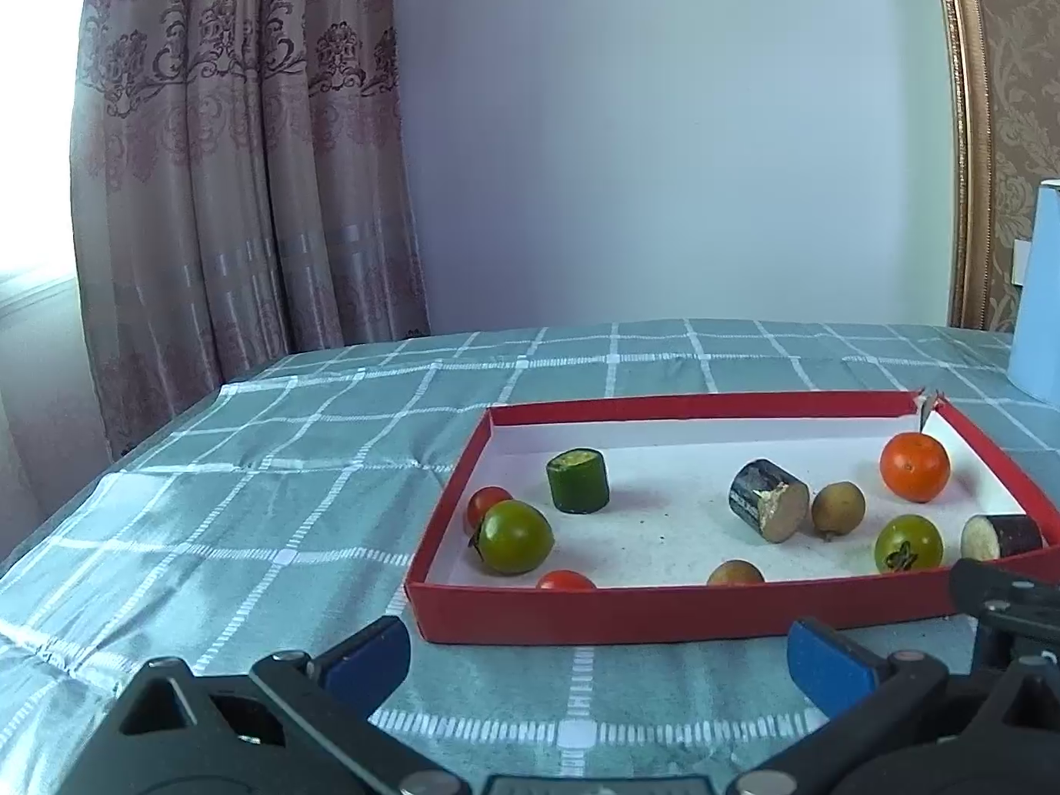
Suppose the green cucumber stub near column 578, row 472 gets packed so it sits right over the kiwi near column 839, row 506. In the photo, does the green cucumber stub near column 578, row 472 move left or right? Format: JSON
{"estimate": "right"}
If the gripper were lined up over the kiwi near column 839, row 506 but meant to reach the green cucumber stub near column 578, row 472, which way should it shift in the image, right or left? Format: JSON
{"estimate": "left"}
